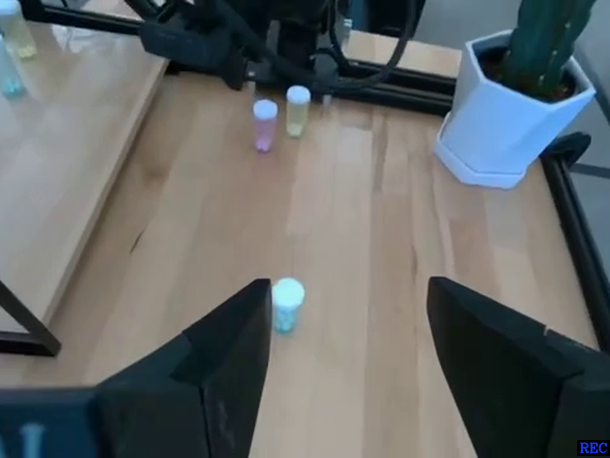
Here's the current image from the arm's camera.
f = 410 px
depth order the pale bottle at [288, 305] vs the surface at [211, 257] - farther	the surface at [211, 257]
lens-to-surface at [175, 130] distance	520 mm
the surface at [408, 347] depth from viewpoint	389 mm
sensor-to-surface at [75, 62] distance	504 mm
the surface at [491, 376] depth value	78 mm
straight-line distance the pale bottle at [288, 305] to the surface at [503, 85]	347 mm
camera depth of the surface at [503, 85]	454 mm
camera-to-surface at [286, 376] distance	361 mm
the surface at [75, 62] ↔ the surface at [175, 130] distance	143 mm
